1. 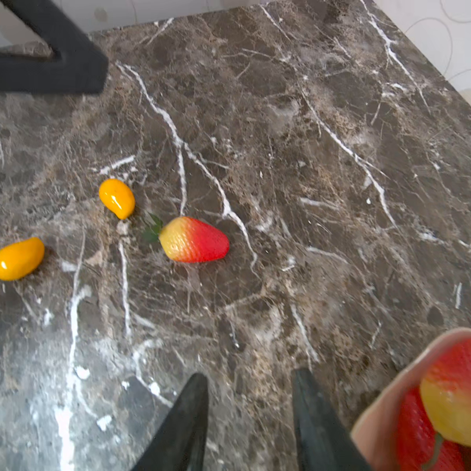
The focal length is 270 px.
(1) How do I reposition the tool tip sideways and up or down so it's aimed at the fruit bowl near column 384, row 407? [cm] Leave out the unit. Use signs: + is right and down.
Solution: 8.6, 8.1
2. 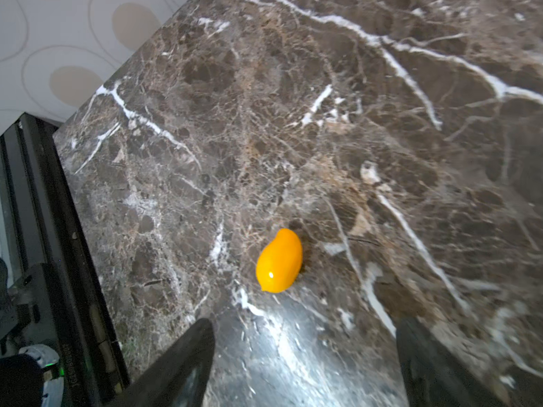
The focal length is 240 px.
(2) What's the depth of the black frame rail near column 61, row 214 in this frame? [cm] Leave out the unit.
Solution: 25.0
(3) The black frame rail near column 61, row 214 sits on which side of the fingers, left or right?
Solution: left
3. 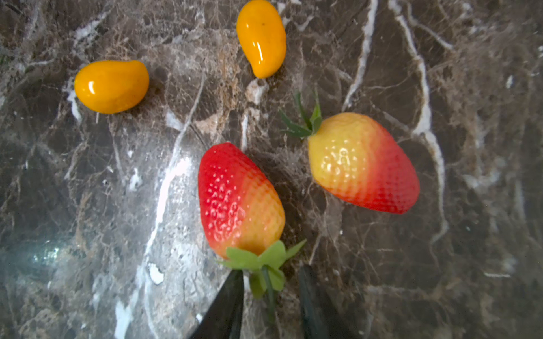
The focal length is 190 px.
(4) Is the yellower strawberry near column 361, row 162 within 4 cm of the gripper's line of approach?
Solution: no
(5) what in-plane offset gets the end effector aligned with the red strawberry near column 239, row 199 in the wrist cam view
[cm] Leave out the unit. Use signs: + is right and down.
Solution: -1.3, -3.8
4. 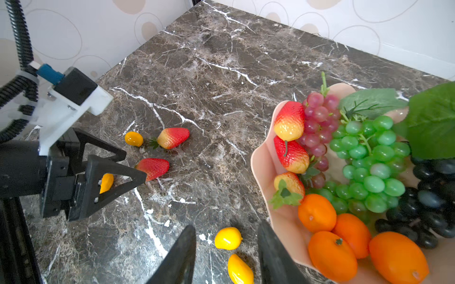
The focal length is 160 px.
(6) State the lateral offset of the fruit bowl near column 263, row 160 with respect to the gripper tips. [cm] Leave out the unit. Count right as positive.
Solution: 5.4
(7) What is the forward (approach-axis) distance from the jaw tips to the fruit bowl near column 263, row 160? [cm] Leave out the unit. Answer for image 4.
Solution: 12.8
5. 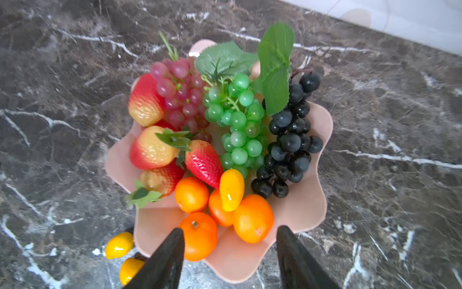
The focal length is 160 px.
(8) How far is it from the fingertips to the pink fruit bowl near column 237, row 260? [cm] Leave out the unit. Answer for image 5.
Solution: 8.6
